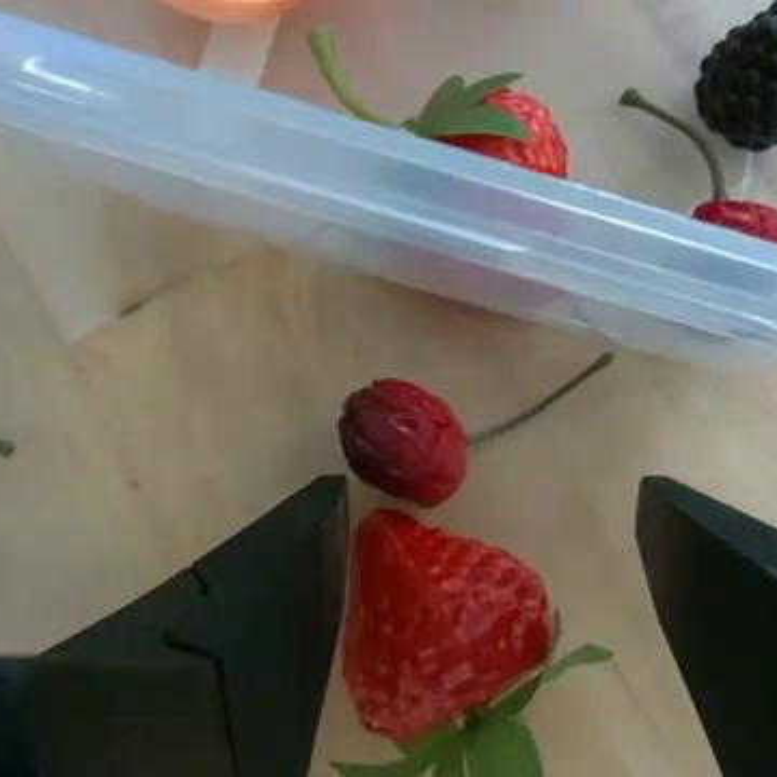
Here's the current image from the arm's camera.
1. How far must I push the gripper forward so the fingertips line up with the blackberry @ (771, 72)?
40 millimetres
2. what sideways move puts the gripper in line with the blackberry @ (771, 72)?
Right: 48 millimetres
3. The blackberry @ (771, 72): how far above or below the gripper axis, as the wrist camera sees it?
Up: 66 millimetres
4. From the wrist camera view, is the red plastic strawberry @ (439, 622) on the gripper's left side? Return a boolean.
True
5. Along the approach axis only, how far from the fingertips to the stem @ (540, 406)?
25 millimetres
